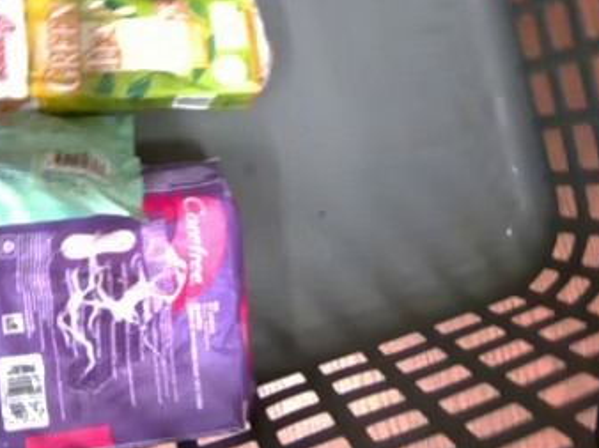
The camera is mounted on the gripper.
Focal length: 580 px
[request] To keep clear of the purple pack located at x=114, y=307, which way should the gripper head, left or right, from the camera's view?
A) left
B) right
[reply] B
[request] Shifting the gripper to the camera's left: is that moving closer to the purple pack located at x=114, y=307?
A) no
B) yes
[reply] B
